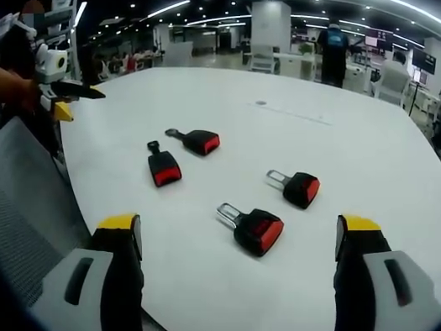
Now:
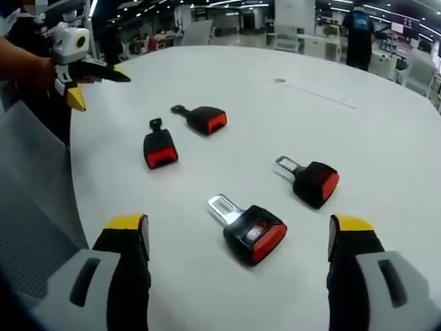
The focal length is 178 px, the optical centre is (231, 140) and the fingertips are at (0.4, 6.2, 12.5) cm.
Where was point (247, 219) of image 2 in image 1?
[252, 220]
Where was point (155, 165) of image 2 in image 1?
[161, 183]
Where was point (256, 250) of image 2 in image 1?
[263, 243]
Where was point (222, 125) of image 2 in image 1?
[215, 146]
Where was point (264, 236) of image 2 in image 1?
[267, 232]
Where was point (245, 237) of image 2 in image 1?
[253, 233]
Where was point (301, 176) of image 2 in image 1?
[289, 184]
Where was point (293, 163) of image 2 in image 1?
[281, 175]
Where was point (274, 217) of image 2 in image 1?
[274, 216]
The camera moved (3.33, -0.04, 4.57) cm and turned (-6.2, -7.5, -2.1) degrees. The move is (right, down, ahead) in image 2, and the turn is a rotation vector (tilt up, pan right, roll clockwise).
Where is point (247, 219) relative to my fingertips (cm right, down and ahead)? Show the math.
Same point in image 1: (252, 220)
Lens distortion: small
Without the rotation = (252, 220) rotated by (6.2, 7.5, 2.1) degrees = (272, 200)
Parallax in x = 272 - 247 = 25 px
Pixels from centre = 272 - 231 = 41 px
Depth = (focal length · move right - pixels from centre · move ahead) / parallax = (178 · 3.33 - 41 · 4.57) / 25 = (592.74 - 187.37) / 25 = 405.37 / 25 = 16.2 cm
Right of the camera ≈ 1.5 cm
Down from the camera ≈ 7.7 cm
Offset = (right, down, depth) - fingertips = (1.5, 7.7, 16.2) - (0.4, 6.2, 12.5) = (1.1, 1.5, 3.7) cm
Is that point where the fingertips would close? no
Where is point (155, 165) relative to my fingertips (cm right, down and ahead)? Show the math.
Same point in image 1: (161, 183)
Lens distortion: small
Without the rotation = (161, 183) rotated by (6.2, 7.5, 2.1) degrees = (187, 160)
Parallax in x = 187 - 155 = 32 px
Pixels from centre = 187 - 231 = -44 px
Depth = (focal length · move right - pixels from centre · move ahead) / parallax = (178 · 3.33 - (-44) · 4.57) / 32 = (592.74 - (-201.08)) / 32 = 793.82 / 32 = 24.8 cm
Right of the camera ≈ -11.4 cm
Down from the camera ≈ 3.6 cm
Offset = (right, down, depth) - fingertips = (-11.4, 3.6, 24.8) - (0.4, 6.2, 12.5) = (-11.8, -2.6, 12.3) cm
Is that point where the fingertips would close? no
